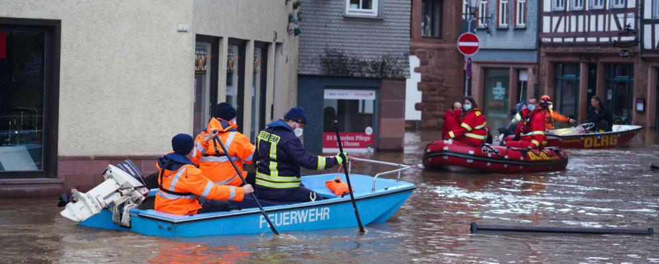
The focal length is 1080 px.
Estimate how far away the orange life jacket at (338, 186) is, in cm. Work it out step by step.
Edges: (329, 180), (347, 194)
Actual span ≈ 28.9 cm
Span in pixels = sqrt((347 - 329)^2 + (194 - 180)^2) = 23 px
Distance = focal length * actual span / span in pixels = 1080 * 28.9 / 23 = 1357.0 cm
